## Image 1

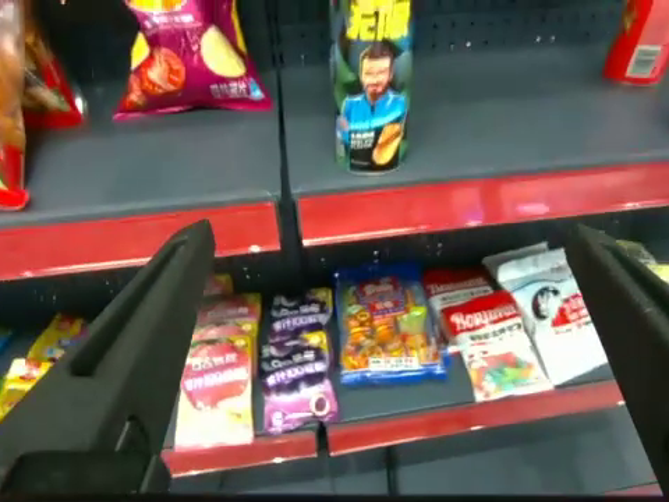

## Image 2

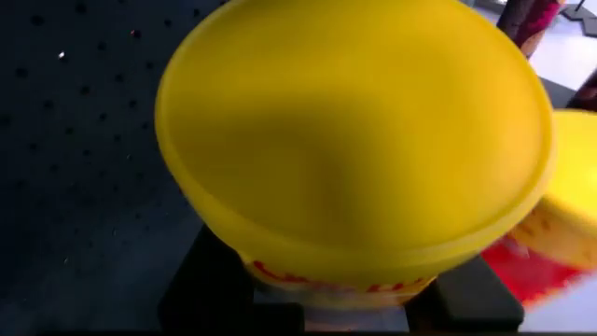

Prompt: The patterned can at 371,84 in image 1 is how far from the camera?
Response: 34.5 centimetres.

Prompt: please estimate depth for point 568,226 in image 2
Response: 13.5 centimetres.

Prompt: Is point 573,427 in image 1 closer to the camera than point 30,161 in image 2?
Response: No.

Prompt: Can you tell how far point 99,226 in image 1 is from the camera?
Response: 37.1 centimetres.

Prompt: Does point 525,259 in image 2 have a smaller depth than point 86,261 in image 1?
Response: Yes.

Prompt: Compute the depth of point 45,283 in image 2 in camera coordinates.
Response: 30.4 centimetres.

